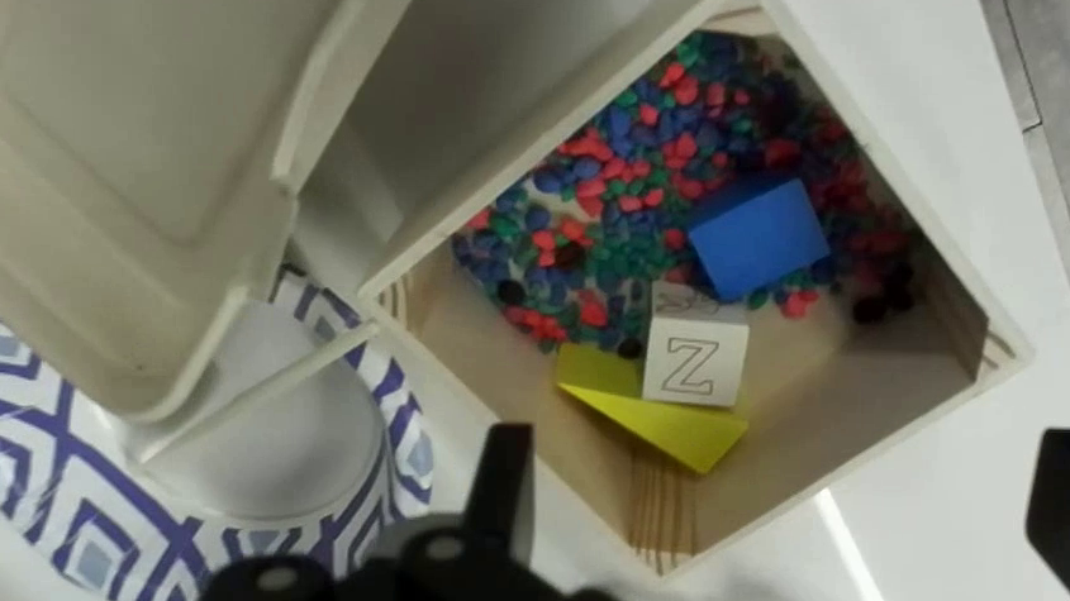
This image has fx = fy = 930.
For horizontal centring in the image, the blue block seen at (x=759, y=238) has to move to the left.
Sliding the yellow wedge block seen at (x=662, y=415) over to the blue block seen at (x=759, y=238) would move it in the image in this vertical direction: up.
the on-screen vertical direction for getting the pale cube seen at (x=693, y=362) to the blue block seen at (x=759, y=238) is up
